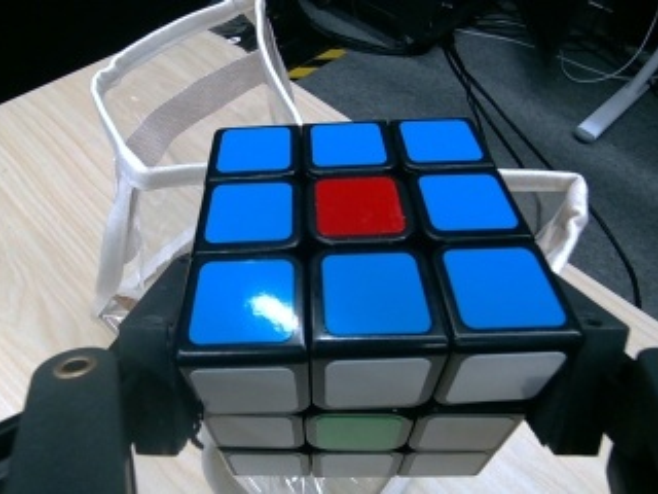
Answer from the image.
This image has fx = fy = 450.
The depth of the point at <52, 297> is 339 mm.
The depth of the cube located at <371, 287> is 72 mm.
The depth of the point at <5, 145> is 420 mm.
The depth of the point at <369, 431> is 83 mm.
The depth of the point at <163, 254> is 371 mm.
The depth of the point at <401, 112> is 1505 mm.
